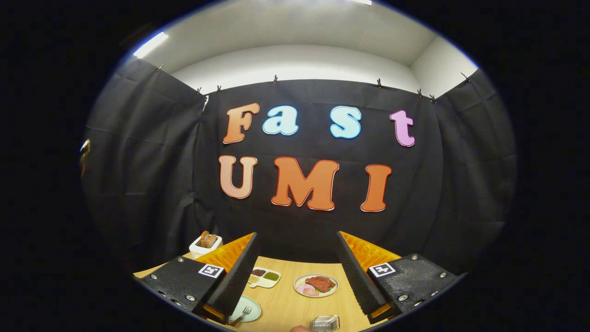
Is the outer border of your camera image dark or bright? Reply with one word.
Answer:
Dark
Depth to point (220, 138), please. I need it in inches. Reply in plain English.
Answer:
Depth: 38.0 in.
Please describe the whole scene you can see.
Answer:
Through a round fisheye view, I see two dark gripper jaws with orange inner parts reaching over a light wooden table. On the table are plates of food, a sectioned dish and a white container that looks like a toaster with bread in it. Behind it, black curtains hang below a pale wall and ceiling, with big colourful letters spelling 'Fast UMI'.
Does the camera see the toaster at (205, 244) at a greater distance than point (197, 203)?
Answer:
No
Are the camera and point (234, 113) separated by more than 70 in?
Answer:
No
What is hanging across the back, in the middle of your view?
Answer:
It is a black cloth or curtain with large colourful letters on it.
